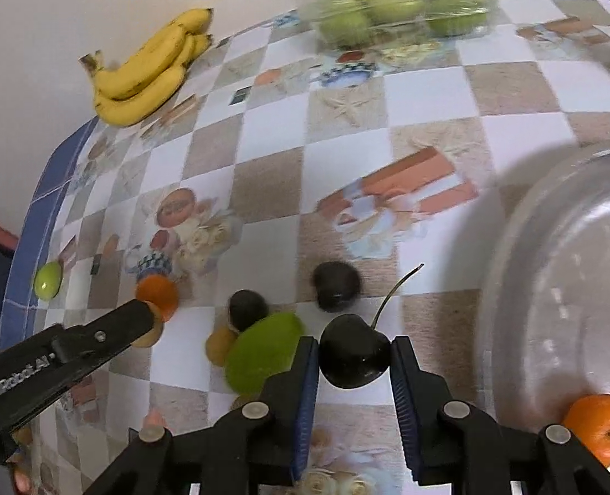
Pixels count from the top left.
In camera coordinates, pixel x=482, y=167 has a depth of 7.5 inches.
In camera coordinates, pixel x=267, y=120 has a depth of 11.4 inches.
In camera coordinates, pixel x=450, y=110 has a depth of 8.5 inches.
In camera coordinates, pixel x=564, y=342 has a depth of 5.3 inches.
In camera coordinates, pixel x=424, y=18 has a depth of 8.9 inches.
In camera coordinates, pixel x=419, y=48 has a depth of 10.0 inches.
